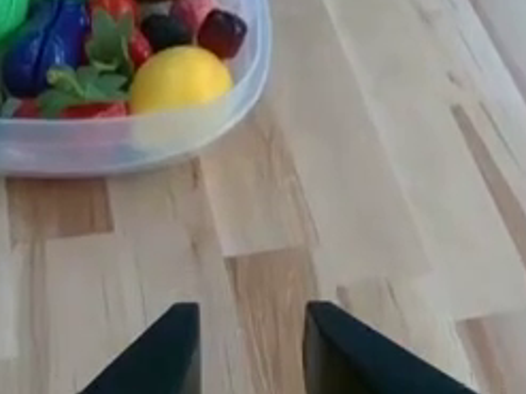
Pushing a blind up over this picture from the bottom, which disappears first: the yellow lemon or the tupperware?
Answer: the tupperware
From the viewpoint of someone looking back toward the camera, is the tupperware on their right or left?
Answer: right
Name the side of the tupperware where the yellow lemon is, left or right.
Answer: right
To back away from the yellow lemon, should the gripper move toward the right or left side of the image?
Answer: right
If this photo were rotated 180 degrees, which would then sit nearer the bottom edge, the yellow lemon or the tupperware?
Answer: the yellow lemon
